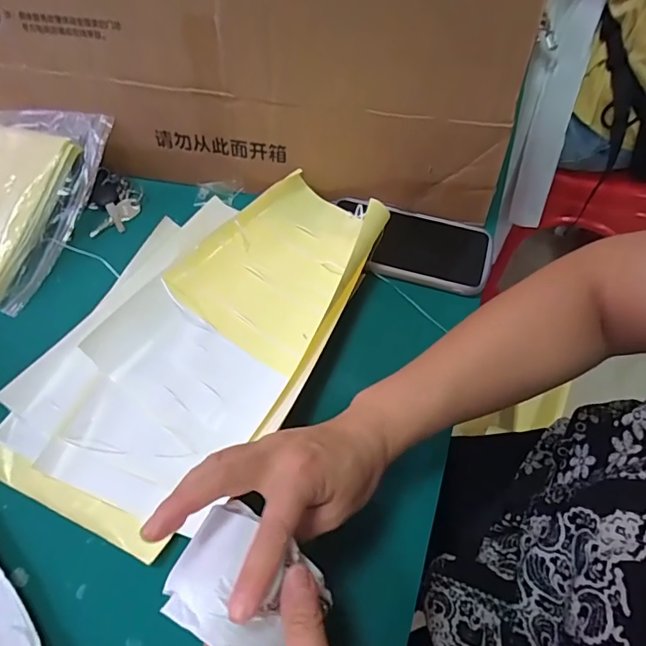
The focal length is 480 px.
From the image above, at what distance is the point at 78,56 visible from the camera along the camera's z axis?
0.488 metres

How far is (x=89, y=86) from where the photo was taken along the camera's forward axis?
0.506m

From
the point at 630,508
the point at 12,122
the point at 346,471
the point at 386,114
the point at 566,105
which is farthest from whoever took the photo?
the point at 566,105

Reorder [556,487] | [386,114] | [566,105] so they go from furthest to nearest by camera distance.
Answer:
[566,105]
[386,114]
[556,487]

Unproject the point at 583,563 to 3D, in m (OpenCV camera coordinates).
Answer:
(0.135, 0.125, 0.247)

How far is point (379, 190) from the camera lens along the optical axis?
0.514 meters

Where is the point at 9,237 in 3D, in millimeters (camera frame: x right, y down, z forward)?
(-314, -86, 484)

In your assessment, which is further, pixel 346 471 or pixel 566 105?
pixel 566 105

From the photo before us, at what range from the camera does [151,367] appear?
42.1 centimetres

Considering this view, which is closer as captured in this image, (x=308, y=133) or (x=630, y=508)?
(x=630, y=508)

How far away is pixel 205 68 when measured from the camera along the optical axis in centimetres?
46.1

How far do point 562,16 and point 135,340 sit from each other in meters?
0.848

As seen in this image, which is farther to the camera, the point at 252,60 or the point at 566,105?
the point at 566,105

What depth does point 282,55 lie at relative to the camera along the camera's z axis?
0.428m

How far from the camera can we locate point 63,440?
0.392 metres

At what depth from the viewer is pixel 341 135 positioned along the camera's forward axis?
1.590 feet

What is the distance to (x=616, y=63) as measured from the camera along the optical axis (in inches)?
29.36

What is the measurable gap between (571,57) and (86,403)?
880 mm

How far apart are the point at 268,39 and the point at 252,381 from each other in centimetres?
29.6

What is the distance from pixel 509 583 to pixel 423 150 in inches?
15.42

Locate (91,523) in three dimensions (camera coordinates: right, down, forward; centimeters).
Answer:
(-17.4, 15.1, 36.1)

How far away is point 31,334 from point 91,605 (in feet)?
0.813

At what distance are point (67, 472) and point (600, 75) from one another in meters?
0.909
